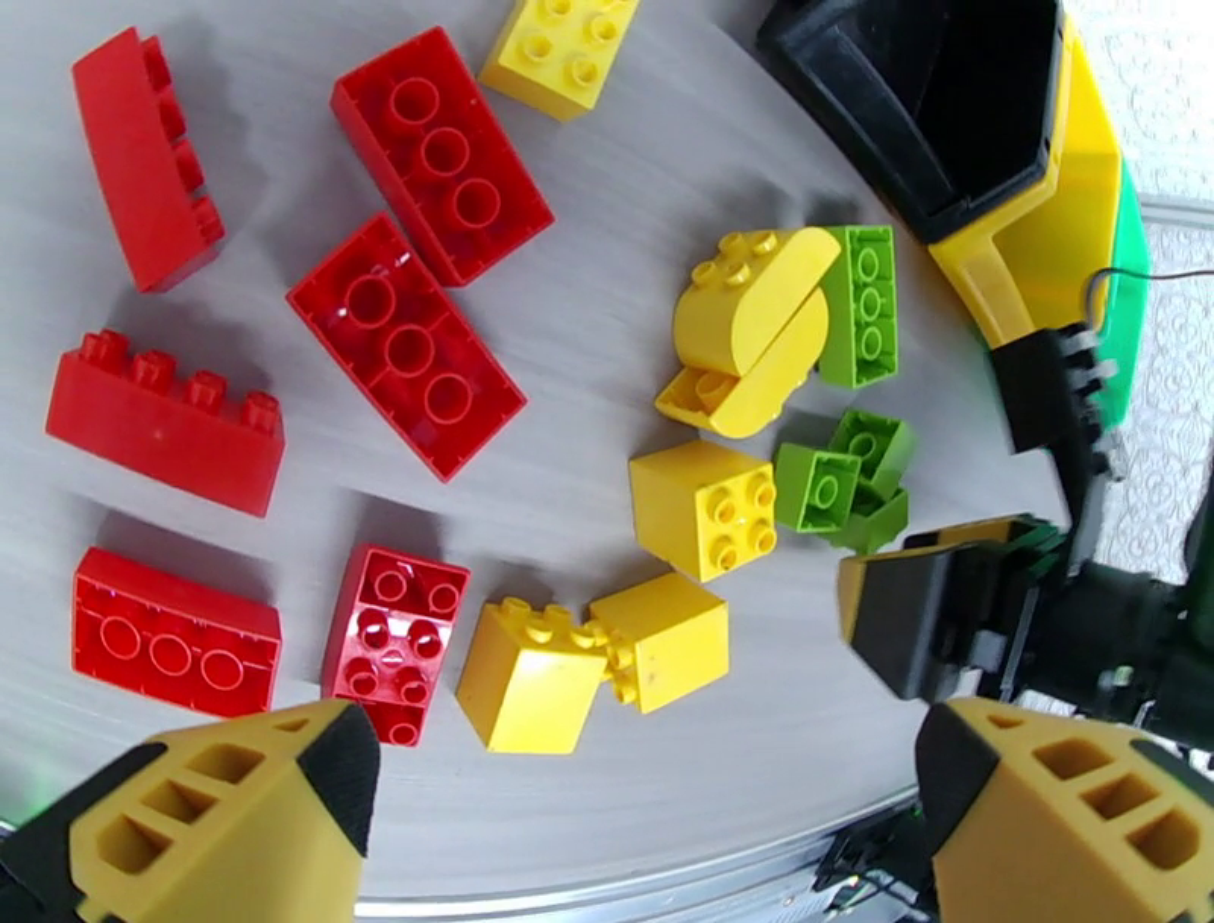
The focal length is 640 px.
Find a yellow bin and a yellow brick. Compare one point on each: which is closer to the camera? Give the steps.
Yellow bin: pixel (1022, 264), depth ~ 32.2 cm
Yellow brick: pixel (701, 495), depth ~ 19.0 cm
Depths: 19.0 < 32.2
Closer: yellow brick
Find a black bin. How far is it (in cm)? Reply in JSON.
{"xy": [934, 94], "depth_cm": 26.3}
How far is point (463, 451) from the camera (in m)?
0.164
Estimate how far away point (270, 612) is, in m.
0.154
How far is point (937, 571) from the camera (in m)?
0.200
